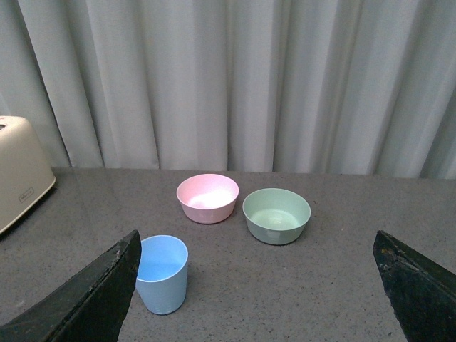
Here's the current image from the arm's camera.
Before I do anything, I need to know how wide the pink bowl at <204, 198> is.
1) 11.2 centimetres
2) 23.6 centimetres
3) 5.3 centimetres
1

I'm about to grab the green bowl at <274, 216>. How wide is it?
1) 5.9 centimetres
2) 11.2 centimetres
2

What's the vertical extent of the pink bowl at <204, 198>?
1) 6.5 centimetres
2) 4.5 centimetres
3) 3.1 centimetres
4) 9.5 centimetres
2

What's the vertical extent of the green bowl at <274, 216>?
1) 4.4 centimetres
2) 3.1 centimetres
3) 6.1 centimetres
1

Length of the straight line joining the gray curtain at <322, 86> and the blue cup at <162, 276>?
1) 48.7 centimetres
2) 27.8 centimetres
1

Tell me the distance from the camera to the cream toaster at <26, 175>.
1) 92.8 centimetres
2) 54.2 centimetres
2

